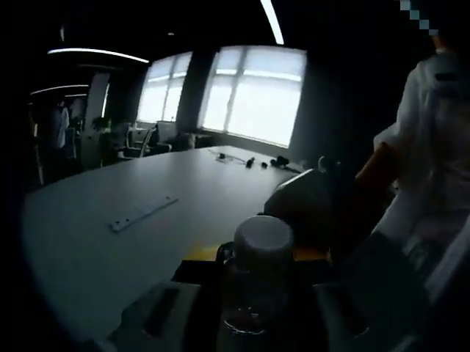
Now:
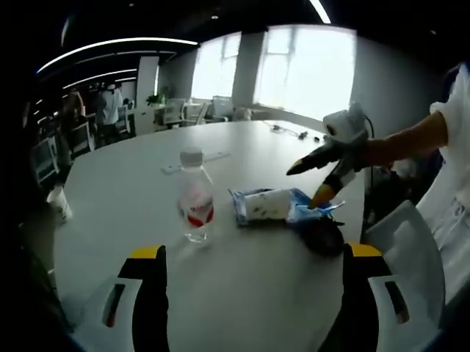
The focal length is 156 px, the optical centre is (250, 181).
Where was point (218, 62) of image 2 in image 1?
[165, 83]
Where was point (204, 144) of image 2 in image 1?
[152, 186]
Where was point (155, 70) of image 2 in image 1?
[105, 88]
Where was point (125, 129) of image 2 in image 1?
[72, 155]
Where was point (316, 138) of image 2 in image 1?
[264, 164]
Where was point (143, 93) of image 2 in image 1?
[92, 113]
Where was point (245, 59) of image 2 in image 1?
[193, 80]
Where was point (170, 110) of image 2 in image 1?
[115, 135]
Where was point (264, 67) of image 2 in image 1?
[210, 89]
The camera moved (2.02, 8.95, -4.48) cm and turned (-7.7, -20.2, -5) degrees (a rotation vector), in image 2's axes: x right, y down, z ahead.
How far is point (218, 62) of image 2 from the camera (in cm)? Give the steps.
Same point in image 1: (165, 83)
Lens distortion: too large to triangulate
Estimated depth ≈ 306.0 cm
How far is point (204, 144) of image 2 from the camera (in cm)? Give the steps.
Same point in image 1: (152, 186)
Lens distortion: too large to triangulate
Estimated depth ≈ 74.3 cm
